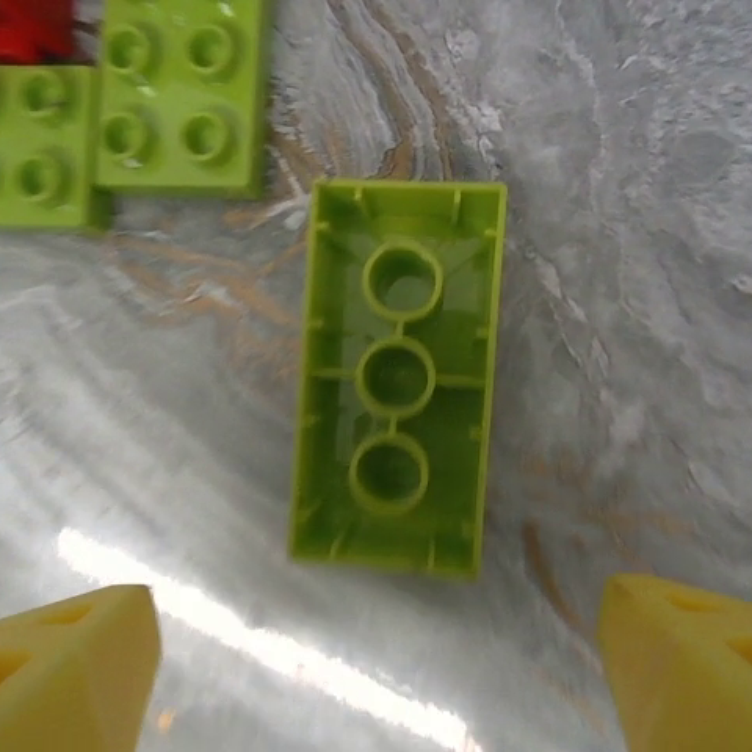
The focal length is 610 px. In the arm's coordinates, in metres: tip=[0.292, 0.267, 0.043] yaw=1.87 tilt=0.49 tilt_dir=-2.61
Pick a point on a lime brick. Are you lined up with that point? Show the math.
Lime brick: at (398, 400)
Going straight down, the gripper lands at: (384, 587)
Offset right in the picture ~ 0.002 m
Offset up in the picture ~ 0.032 m
Picture right, in the arm's axes = (cos(yaw), sin(yaw)) = (cos(1.87), sin(1.87)) = (-0.295, 0.956)
Picture up, in the arm's axes = (-sin(yaw), cos(yaw)) = (-0.956, -0.295)
Move = offset right * picture right + offset up * picture up = 0.002 * (-0.295, 0.956) + 0.032 * (-0.956, -0.295) = (-0.031, -0.008) m
Goal = tip + move = (0.292, 0.267) + (-0.031, -0.008) = (0.261, 0.259) m
Distance to move = sqrt((-0.031)**2 + (-0.008)**2) = 0.032 m
Lined up (within 0.02 m)? 0.032 >= 0.02, so no
